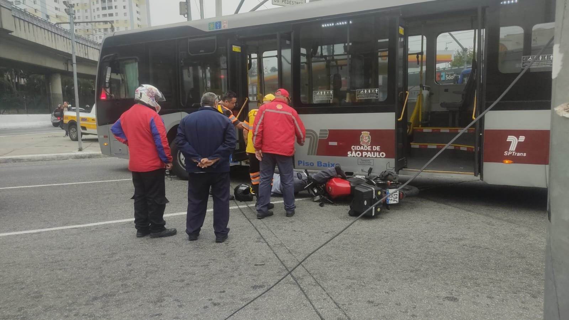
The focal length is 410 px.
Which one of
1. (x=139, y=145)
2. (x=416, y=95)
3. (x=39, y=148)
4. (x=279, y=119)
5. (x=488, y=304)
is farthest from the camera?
(x=39, y=148)

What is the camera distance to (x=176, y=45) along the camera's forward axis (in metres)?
8.67

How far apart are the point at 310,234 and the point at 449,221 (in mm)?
1929

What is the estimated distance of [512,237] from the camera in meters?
4.74

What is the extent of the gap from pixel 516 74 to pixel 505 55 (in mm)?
316

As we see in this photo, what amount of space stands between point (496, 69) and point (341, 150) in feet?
8.47

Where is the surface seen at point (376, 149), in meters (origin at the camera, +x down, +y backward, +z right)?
(-0.17, -6.61, 1.49)

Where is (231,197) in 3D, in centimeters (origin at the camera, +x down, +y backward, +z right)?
(65, -713, -92)

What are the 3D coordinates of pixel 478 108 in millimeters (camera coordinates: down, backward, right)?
(-741, -5918, 2799)

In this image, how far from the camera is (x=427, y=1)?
5.96 metres

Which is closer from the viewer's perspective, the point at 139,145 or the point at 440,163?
the point at 139,145

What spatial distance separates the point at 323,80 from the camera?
7070mm

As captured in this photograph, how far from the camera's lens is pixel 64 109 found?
72.9 feet

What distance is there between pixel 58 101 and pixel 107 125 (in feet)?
137

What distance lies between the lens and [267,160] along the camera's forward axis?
5.91 m

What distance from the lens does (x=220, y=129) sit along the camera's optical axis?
4738 mm

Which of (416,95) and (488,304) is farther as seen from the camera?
(416,95)

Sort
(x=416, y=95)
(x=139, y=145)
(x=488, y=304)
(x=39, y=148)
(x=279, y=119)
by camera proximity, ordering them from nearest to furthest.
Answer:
(x=488, y=304) < (x=139, y=145) < (x=279, y=119) < (x=416, y=95) < (x=39, y=148)

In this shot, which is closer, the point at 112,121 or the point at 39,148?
the point at 112,121

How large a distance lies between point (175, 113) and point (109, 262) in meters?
5.11

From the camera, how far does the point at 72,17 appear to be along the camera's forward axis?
15453mm

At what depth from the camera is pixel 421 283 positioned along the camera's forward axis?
3537 millimetres

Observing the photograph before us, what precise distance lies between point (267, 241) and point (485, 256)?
2.32m
